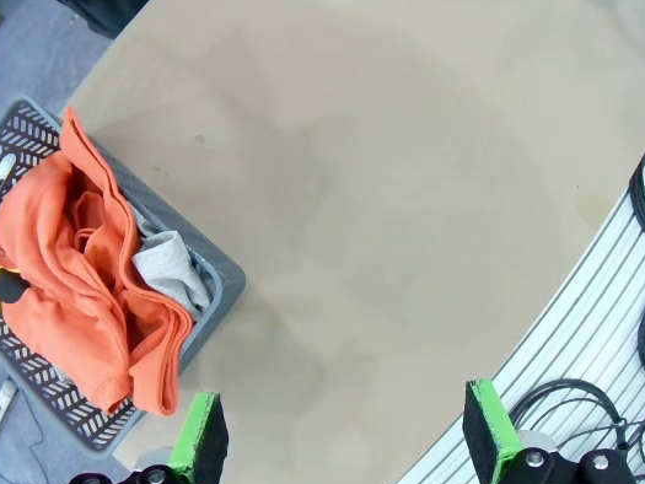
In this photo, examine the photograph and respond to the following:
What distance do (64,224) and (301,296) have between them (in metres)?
0.25

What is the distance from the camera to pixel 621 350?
0.57 m

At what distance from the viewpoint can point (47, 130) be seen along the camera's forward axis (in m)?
0.42

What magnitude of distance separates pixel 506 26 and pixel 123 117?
0.46 metres

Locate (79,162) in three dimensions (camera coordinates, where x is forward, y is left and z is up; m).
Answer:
(0.338, 0.209, 0.069)

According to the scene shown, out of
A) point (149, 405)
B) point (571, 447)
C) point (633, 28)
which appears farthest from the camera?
point (571, 447)

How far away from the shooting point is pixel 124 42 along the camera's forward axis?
18.78 inches

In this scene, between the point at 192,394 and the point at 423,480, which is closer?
the point at 192,394

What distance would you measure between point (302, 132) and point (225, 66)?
120 millimetres

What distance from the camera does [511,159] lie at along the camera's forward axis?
444 mm

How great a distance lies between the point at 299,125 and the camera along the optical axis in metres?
0.46

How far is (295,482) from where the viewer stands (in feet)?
1.49

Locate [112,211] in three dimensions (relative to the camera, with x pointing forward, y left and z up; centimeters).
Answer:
(34.4, 17.6, 2.6)

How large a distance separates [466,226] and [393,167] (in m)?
0.10

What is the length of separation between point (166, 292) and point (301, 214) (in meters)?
0.17

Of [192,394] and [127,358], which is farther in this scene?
[192,394]

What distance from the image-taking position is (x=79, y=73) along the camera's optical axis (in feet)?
4.66

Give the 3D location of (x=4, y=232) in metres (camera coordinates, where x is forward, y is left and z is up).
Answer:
(0.367, 0.321, 0.012)

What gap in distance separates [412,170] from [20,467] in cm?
198.1

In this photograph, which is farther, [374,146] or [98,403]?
[374,146]

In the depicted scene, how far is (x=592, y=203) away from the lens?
1.432 ft

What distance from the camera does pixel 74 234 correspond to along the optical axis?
377 mm

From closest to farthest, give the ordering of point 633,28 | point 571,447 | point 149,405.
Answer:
point 149,405 → point 633,28 → point 571,447
